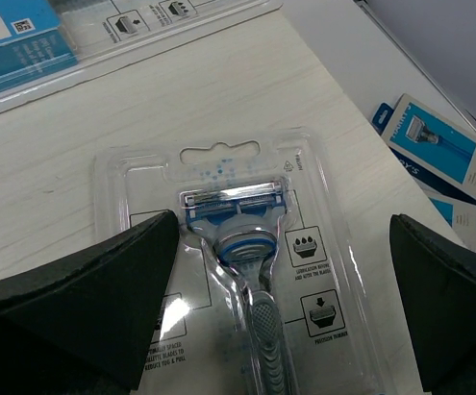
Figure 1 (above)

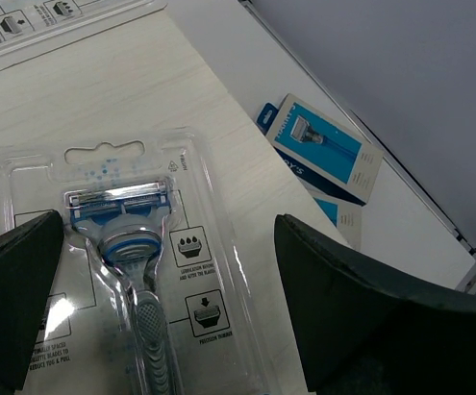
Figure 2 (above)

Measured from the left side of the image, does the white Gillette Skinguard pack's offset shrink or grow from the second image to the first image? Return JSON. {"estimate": "grow"}
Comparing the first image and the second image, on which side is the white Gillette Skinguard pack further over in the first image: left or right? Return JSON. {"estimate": "right"}
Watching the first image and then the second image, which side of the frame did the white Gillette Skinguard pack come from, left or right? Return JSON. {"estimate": "right"}
